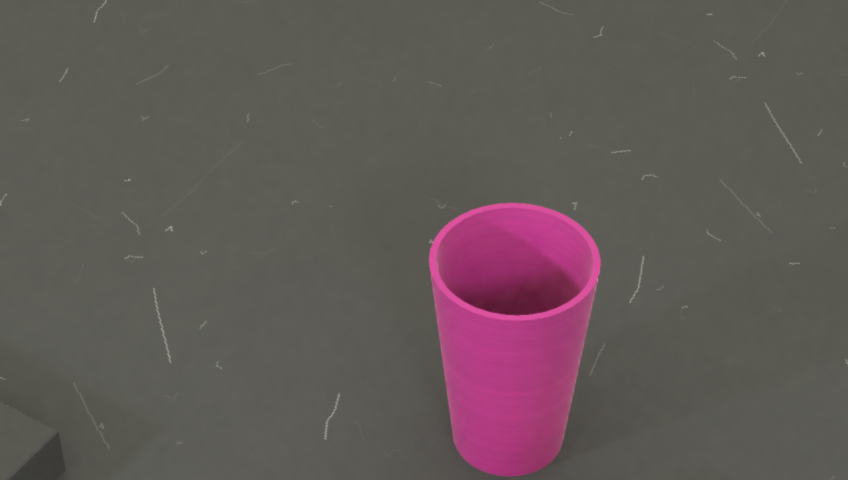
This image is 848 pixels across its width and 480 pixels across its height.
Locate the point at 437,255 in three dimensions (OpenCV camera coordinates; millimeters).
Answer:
(6, 7, 841)

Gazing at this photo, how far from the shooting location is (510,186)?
40.78 inches

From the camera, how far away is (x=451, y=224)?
852 millimetres

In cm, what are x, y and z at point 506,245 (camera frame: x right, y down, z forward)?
(3.6, 0.2, 87.2)

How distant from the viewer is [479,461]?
2.918ft

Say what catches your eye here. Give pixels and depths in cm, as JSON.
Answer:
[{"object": "cup", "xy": [512, 354], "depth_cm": 82.6}]

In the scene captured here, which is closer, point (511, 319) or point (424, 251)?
point (511, 319)

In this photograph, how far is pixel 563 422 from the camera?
2.898 ft

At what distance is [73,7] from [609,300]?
38.0cm

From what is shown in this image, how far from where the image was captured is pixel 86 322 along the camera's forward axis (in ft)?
3.161

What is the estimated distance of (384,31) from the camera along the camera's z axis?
1.135 meters

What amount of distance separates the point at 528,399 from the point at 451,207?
0.196 metres

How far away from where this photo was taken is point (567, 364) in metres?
0.846

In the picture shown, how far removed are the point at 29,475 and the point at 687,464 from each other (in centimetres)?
29.1

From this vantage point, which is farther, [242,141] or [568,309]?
[242,141]

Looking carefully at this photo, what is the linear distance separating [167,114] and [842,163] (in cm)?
36.1

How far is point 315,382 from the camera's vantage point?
93.4cm
